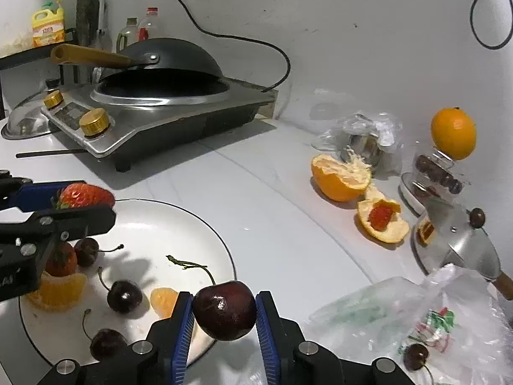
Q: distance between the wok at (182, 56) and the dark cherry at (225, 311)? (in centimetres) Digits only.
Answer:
51.2
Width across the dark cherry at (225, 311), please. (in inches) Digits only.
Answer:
1.1
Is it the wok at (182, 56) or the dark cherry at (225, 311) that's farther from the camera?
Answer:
wok
